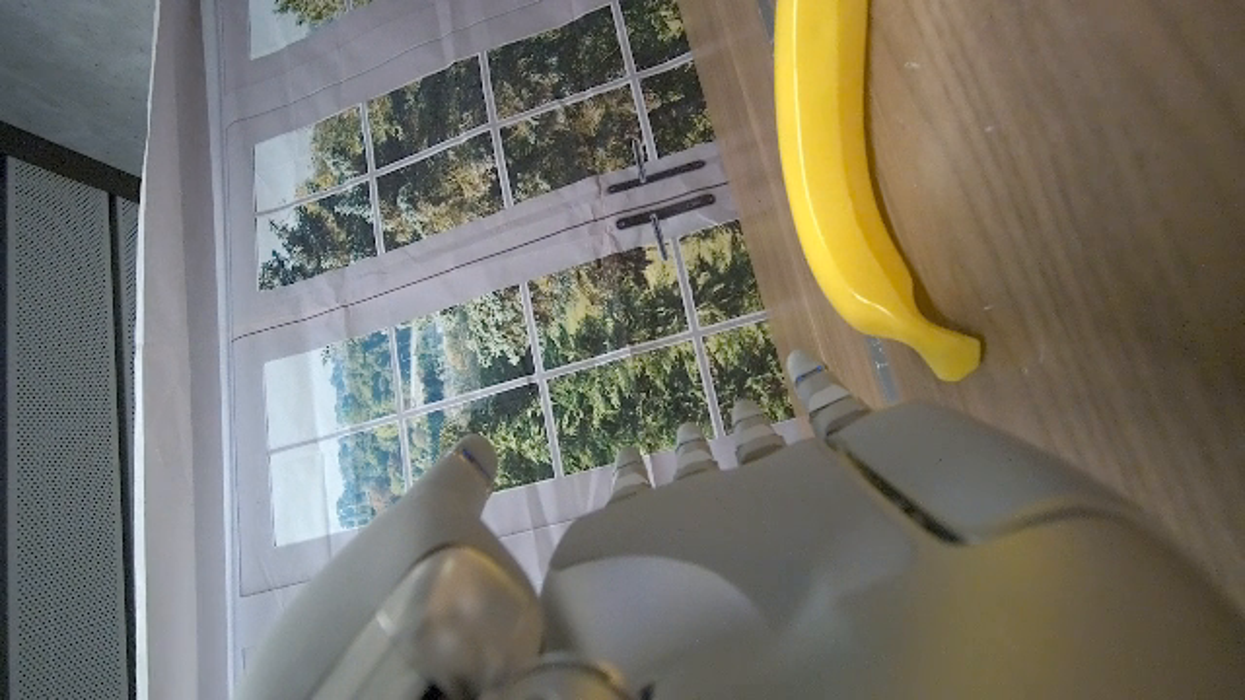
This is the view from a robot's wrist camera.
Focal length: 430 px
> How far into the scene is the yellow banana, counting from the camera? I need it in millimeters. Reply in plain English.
I'd say 173 mm.
